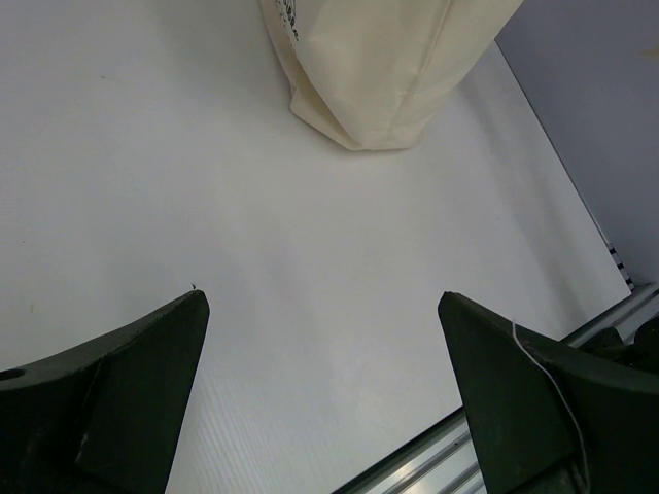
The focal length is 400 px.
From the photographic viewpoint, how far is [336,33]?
33.2 centimetres

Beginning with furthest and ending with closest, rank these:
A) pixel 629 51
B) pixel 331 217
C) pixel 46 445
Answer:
pixel 629 51
pixel 331 217
pixel 46 445

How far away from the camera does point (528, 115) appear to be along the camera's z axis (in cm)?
72.0

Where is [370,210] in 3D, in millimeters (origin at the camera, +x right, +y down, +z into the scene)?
(45, -47, 468)

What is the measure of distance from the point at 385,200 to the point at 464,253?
12.9 cm

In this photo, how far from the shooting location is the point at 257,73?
0.463m

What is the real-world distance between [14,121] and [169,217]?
0.142 m

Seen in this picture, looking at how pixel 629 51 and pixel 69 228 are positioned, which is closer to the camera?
pixel 69 228

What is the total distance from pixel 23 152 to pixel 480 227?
0.510m

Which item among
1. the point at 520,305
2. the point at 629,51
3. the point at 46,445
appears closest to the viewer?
the point at 46,445

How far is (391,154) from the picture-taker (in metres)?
0.518

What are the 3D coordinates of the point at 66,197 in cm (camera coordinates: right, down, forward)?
(-21.6, -4.4, 32.5)

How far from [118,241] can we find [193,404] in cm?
14.7

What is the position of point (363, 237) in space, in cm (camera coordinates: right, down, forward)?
(3.7, -1.5, 45.0)

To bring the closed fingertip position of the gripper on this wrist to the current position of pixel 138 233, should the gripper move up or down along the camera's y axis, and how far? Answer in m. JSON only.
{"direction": "up", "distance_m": 0.034}

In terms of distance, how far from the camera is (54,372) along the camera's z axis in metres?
0.076

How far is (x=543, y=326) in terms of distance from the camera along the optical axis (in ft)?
1.759

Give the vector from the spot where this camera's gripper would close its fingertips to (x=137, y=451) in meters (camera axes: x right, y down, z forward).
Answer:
(-0.045, 0.029, -0.054)

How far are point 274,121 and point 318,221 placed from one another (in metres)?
0.126

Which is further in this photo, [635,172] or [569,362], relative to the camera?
[635,172]

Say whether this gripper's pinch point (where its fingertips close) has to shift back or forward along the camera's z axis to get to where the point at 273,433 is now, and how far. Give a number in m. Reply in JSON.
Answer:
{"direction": "forward", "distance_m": 0.185}

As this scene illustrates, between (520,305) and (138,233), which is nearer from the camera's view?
(138,233)

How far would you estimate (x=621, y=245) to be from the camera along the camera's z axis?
75.0 cm

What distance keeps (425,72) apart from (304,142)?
15.4 centimetres

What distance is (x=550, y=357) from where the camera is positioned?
0.278 feet

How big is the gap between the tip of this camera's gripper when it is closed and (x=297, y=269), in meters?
0.251

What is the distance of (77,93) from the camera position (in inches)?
14.12
